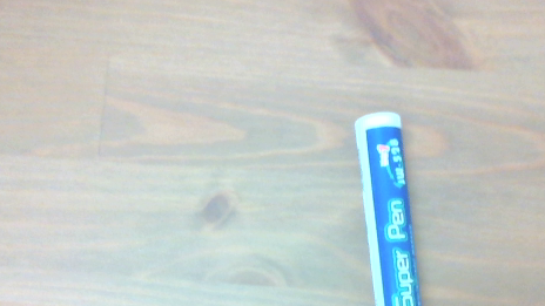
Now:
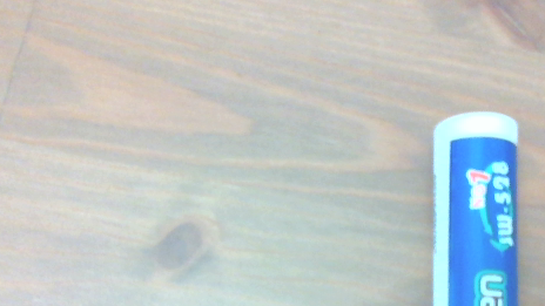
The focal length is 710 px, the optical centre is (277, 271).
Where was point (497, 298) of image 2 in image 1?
[400, 212]
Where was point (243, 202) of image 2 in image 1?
[249, 178]
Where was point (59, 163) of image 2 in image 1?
[139, 170]
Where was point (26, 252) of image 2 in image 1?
[129, 224]
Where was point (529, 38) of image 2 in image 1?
[400, 60]
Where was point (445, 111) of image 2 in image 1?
[359, 111]
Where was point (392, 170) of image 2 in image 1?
[332, 148]
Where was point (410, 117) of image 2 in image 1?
[338, 116]
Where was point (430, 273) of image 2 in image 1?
[360, 204]
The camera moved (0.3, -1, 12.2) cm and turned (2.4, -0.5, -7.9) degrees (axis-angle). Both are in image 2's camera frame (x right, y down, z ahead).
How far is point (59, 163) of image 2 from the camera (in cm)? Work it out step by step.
Same point in image 1: (139, 170)
Lens distortion: small
Corrected for the turn = (139, 170) rotated by (-2.4, 0.5, 7.9) degrees = (159, 183)
Disparity in x = 159 − 59 = 100 px
Pixels from centre = 159 − 277 = -118 px
Depth = (focal length × move right − pixels from centre × move ahead) ÷ disparity = (710 × 0.3 − (-118) × 12.2) ÷ 100 = (213 − (-1439.6)) ÷ 100 = 1652.6 ÷ 100 = 16.5 cm
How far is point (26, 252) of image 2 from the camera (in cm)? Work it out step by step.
Same point in image 1: (129, 224)
Lens distortion: small
Corrected for the turn = (129, 224) rotated by (-2.4, 0.5, 7.9) degrees = (142, 234)
Disparity in x = 142 − 26 = 116 px
Pixels from centre = 142 − 277 = -135 px
Depth = (focal length × move right − pixels from centre × move ahead) ÷ disparity = (710 × 0.3 − (-135) × 12.2) ÷ 116 = (213 − (-1647)) ÷ 116 = 1860 ÷ 116 = 16.0 cm
